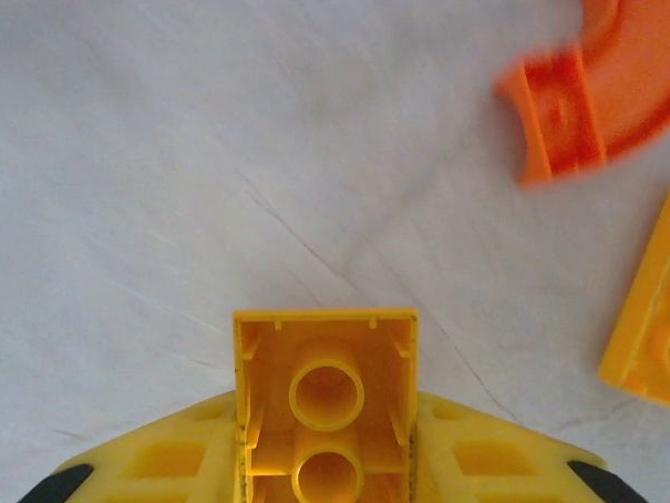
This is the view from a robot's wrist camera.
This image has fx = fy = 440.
Point [183, 462] and the orange curved brick seen at [596, 96]: which of them is farther from the lens?
Answer:
the orange curved brick seen at [596, 96]
Estimate how far from the lens the yellow brick seen at [327, 413] is.
Answer:
About 0.079 m from the camera.
Give me the range from the camera to the yellow-orange flat plate seen at [651, 320].
Answer:
0.119 m from the camera.
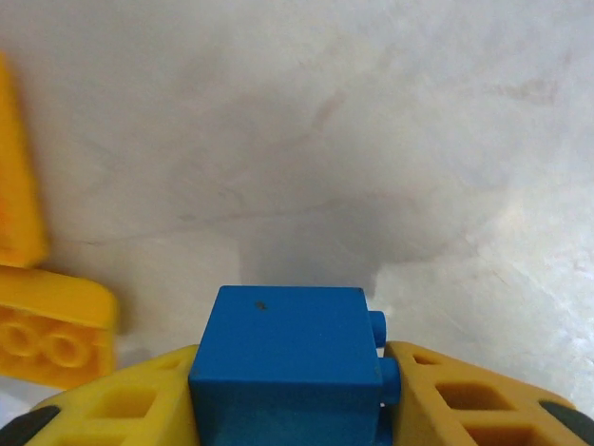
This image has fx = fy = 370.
Point [284, 160] and the blue brick seen at [285, 352]: which of them is farther from the lens?
Answer:
point [284, 160]
Estimate how far from the lens point [577, 275] is.
Answer:
About 0.107 m from the camera.
Give me the range from the camera to point [51, 143].
Answer:
0.113 m from the camera.
